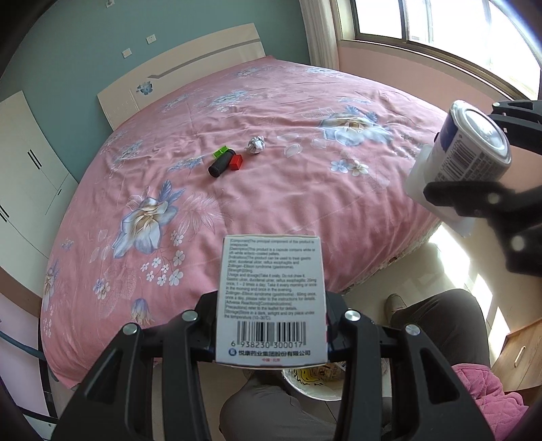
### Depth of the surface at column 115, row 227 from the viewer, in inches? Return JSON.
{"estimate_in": 18.6}

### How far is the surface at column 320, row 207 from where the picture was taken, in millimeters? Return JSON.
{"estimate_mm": 364}

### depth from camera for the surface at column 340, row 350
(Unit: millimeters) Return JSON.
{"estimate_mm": 65}

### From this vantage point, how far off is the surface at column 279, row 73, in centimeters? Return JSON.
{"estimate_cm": 109.1}

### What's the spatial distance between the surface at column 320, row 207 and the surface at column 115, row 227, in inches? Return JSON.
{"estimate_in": 21.7}

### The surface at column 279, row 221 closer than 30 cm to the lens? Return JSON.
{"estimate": false}

